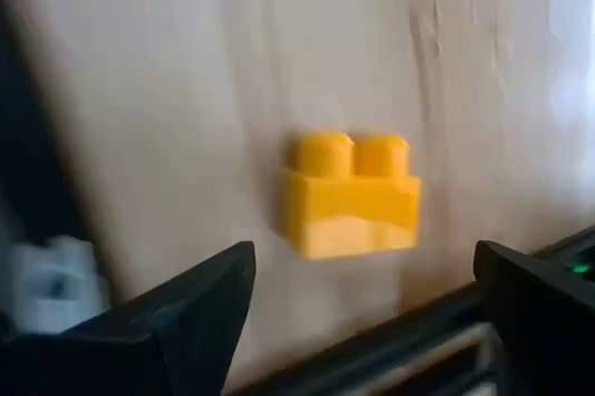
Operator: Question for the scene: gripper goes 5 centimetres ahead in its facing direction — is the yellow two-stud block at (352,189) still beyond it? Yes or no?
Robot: yes
